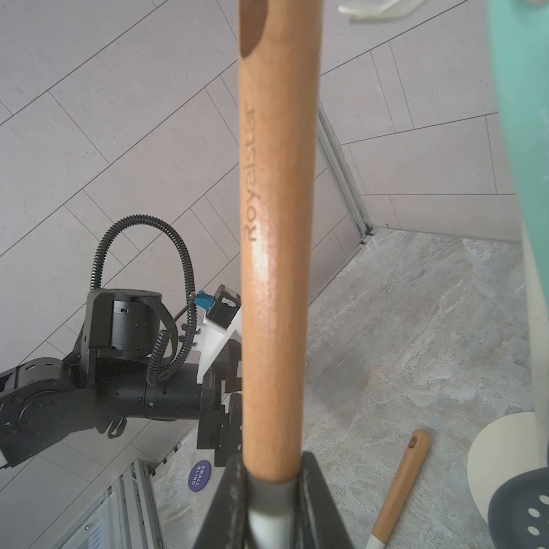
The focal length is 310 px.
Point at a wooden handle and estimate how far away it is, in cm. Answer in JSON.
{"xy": [281, 25], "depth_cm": 5.0}
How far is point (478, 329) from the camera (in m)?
0.445
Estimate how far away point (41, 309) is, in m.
0.539
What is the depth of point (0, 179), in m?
0.477
